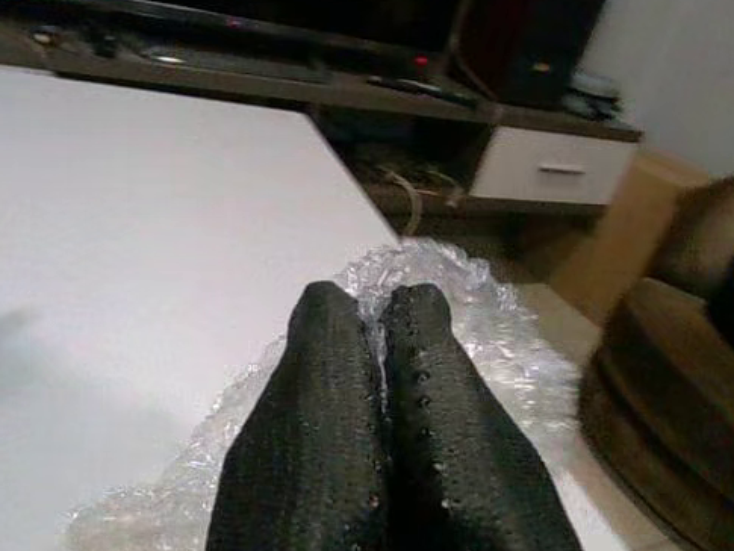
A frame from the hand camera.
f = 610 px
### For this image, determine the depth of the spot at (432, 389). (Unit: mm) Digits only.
70

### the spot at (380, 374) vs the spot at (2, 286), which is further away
spot at (2, 286)

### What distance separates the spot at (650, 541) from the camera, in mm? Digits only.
1151

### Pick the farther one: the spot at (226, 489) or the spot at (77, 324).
spot at (77, 324)

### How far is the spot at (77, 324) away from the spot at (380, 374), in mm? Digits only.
260

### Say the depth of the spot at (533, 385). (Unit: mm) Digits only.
123

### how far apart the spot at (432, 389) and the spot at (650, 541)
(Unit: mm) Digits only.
1277

